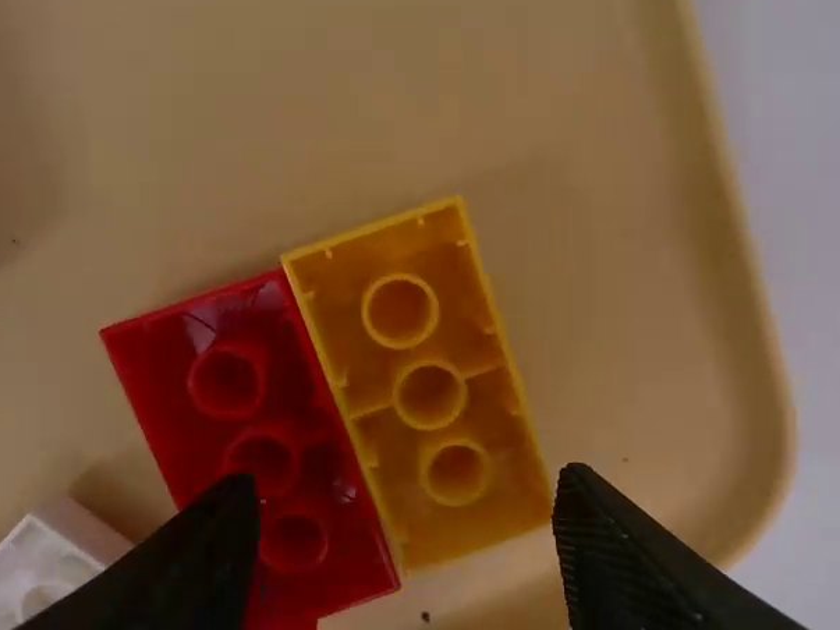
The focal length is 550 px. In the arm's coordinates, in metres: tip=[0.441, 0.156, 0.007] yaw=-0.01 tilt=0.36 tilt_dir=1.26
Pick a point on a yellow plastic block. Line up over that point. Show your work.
Yellow plastic block: pixel (470, 521)
Where the gripper would land: (406, 486)
Gap right in the picture ≈ 0.012 m
Gap up in the picture ≈ -0.009 m
Picture right, in the arm's axes = (cos(yaw), sin(yaw)) = (cos(-0.01), sin(-0.01)) = (1.000, -0.010)
Picture up, in the arm's axes = (-sin(yaw), cos(yaw)) = (0.010, 1.000)
Move = gap right × picture right + gap up × picture up = 0.012 × (1.000, -0.010) + (-0.009) × (0.010, 1.000) = (0.012, -0.009) m
Goal = tip + move = (0.441, 0.156) + (0.012, -0.009) = (0.453, 0.147) m
Length of the move = √(0.012² + (-0.009)²) = 0.015 m
Lined up to begin with (within 0.02 m)? 0.015 < 0.02, so yes
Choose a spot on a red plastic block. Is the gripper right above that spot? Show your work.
Red plastic block: pixel (259, 407)
Where the gripper would land: (406, 486)
Gap right in the picture ≈ -0.026 m
Gap up in the picture ≈ 0.016 m
Picture right, in the arm's axes = (cos(yaw), sin(yaw)) = (cos(-0.01), sin(-0.01)) = (1.000, -0.010)
Picture up, in the arm's axes = (-sin(yaw), cos(yaw)) = (0.010, 1.000)
Move = gap right × picture right + gap up × picture up = -0.026 × (1.000, -0.010) + 0.016 × (0.010, 1.000) = (-0.026, 0.016) m
Goal = tip + move = (0.441, 0.156) + (-0.026, 0.016) = (0.415, 0.172) m
Length of the move = √((-0.026)² + 0.016²) = 0.031 m
Lined up (within 0.02 m)? 0.031 ≥ 0.02, so no
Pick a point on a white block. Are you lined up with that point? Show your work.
White block: pixel (31, 569)
Where the gripper would land: (406, 486)
Gap right in the picture ≈ -0.075 m
Gap up in the picture ≈ -0.020 m
Picture right, in the arm's axes = (cos(yaw), sin(yaw)) = (cos(-0.01), sin(-0.01)) = (1.000, -0.010)
Picture up, in the arm's axes = (-sin(yaw), cos(yaw)) = (0.010, 1.000)
Move = gap right × picture right + gap up × picture up = -0.075 × (1.000, -0.010) + (-0.020) × (0.010, 1.000) = (-0.075, -0.019) m
Goal = tip + move = (0.441, 0.156) + (-0.075, -0.019) = (0.366, 0.137) m
Length of the move = √((-0.075)² + (-0.019)²) = 0.077 m
Lined up (within 0.02 m)? 0.077 ≥ 0.02, so no
